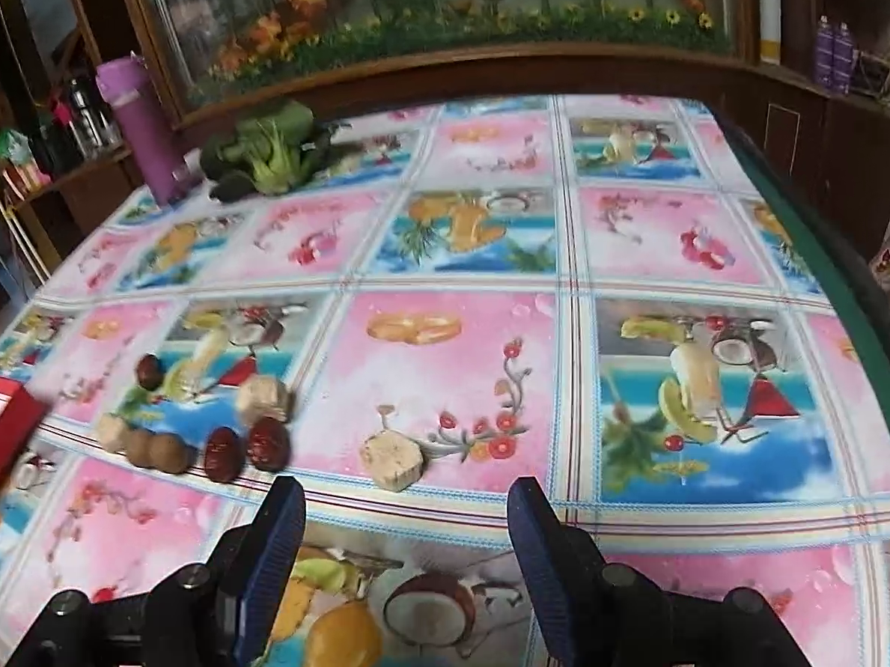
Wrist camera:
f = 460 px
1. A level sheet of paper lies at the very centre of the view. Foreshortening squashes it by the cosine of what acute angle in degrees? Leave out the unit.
48
